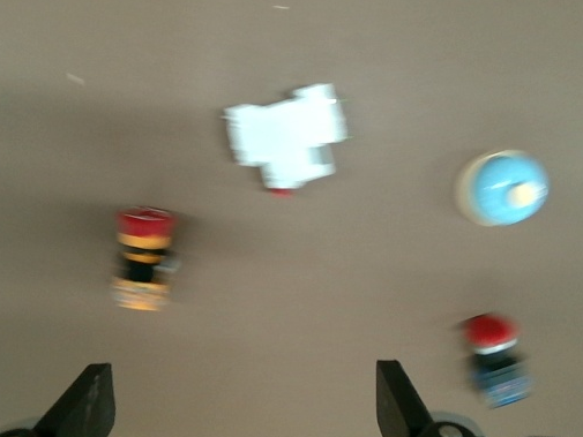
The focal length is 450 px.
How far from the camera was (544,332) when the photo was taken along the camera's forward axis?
1.427 ft

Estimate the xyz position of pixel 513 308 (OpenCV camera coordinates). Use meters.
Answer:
(0.206, 0.084, 0.425)

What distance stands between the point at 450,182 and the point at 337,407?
9.13 inches

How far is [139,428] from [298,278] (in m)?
0.202

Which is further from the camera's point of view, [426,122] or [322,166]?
[426,122]

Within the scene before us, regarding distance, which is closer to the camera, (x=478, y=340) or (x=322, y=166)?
(x=322, y=166)

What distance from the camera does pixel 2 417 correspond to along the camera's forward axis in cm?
38.6

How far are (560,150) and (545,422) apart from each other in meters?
0.274

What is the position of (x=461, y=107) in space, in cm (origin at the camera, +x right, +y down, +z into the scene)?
(14.1, -9.2, 37.4)

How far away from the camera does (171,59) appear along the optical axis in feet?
1.099

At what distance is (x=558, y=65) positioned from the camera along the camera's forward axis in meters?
0.375

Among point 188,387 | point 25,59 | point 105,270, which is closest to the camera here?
point 25,59

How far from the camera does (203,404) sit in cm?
40.7

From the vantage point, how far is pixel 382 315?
409 millimetres

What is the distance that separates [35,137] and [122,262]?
11.8cm

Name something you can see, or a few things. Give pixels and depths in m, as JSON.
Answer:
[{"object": "red-and-blue button", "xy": [498, 361], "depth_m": 0.410}]

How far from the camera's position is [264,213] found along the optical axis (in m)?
0.374

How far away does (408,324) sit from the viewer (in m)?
0.415
